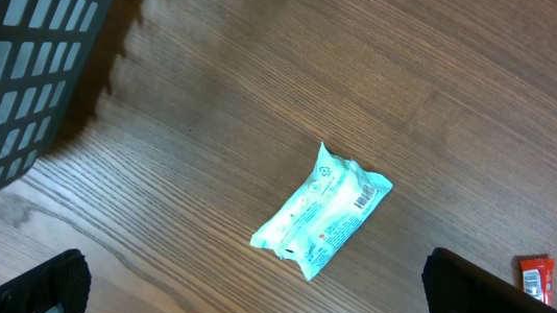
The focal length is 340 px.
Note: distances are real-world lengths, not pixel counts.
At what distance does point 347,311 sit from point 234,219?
0.17m

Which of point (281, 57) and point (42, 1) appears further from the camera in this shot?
point (281, 57)

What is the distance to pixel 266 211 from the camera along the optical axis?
0.36 m

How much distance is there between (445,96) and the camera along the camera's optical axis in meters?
0.33

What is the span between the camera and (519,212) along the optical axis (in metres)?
0.36

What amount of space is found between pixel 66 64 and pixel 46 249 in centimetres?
23.5

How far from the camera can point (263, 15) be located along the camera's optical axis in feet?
1.03

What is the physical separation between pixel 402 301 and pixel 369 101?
0.747 feet

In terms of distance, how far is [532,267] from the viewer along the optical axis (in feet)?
1.22

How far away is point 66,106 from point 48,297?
11.96 inches

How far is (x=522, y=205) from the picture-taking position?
36.0cm

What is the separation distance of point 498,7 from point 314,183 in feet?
0.76

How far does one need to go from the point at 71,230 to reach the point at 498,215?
1.519 ft

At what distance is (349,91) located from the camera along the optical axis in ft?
1.09

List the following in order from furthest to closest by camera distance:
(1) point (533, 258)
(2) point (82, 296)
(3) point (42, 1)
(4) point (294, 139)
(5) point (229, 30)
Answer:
1. (1) point (533, 258)
2. (4) point (294, 139)
3. (5) point (229, 30)
4. (3) point (42, 1)
5. (2) point (82, 296)

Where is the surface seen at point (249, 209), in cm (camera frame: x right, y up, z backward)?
(-3.1, -5.6, -36.3)

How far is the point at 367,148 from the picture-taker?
34.6 cm

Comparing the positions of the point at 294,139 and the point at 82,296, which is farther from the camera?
the point at 294,139

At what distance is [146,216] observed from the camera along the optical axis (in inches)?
14.41

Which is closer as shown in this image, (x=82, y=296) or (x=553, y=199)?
(x=82, y=296)

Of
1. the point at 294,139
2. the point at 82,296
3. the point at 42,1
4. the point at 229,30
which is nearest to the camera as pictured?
the point at 82,296

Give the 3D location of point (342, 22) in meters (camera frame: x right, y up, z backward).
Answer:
(0.059, 0.125, -0.316)

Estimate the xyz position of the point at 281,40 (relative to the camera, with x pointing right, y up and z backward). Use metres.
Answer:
(0.002, 0.111, -0.319)
